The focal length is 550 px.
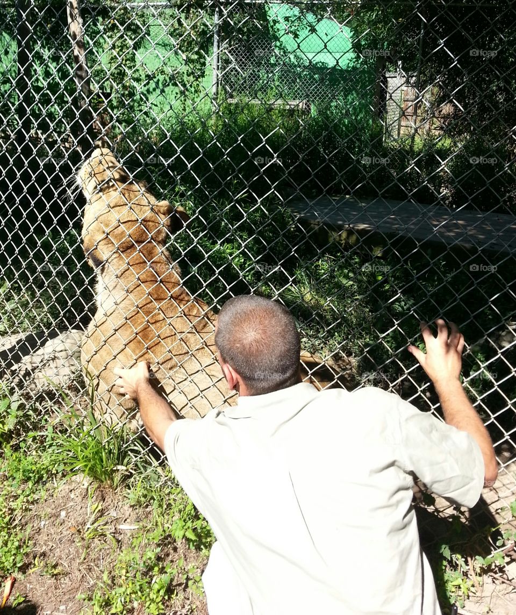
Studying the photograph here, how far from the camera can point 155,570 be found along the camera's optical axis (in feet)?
9.70

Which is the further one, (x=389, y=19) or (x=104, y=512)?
(x=389, y=19)

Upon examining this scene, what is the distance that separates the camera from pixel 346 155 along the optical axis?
8844 millimetres

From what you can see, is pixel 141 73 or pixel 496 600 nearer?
pixel 496 600

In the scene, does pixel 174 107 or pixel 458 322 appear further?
pixel 174 107

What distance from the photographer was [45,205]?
24.9 feet

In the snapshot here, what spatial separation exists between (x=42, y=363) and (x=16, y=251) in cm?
90

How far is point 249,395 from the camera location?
200 cm

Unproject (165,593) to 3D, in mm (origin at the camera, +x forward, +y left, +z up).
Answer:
(2896, 485, -1504)

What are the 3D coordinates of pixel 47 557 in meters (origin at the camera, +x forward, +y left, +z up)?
(3.22, 1.23, -1.47)

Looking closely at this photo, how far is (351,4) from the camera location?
288 cm

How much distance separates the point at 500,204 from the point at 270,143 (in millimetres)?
6175

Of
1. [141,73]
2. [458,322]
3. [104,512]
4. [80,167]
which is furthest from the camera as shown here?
[141,73]

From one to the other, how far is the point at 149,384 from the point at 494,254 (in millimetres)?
4226

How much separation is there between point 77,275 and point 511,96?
548 cm

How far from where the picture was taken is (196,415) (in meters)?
3.48

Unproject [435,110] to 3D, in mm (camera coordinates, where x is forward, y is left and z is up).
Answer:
(3242, -1047, 1161)

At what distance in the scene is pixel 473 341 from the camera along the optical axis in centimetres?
504

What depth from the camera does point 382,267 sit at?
12.4 ft

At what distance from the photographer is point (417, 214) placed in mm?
8156

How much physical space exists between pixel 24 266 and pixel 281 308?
2.86m

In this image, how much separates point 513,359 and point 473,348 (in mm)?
430

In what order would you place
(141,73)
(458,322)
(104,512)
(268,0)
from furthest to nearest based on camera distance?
(141,73) → (458,322) → (104,512) → (268,0)
